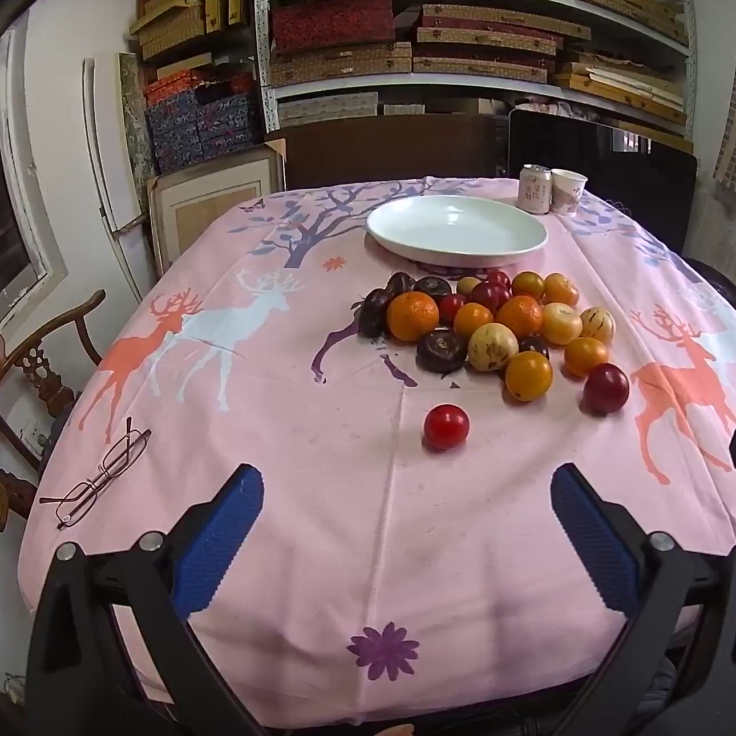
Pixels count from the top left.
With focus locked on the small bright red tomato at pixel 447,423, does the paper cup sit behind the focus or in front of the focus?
behind the focus
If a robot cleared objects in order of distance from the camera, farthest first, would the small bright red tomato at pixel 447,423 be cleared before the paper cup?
no
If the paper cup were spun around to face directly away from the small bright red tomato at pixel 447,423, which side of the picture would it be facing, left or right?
right
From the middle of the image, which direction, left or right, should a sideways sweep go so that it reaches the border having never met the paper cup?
left
